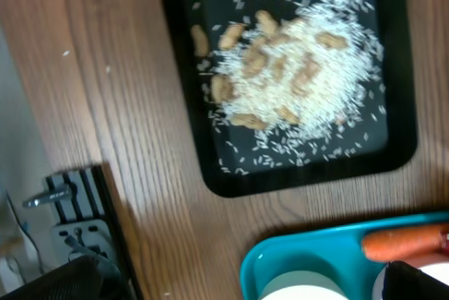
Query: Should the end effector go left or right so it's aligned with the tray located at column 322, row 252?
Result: right
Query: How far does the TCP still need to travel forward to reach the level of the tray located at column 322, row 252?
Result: 176mm
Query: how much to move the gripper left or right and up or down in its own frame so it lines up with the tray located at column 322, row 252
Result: right: 85mm / down: 150mm
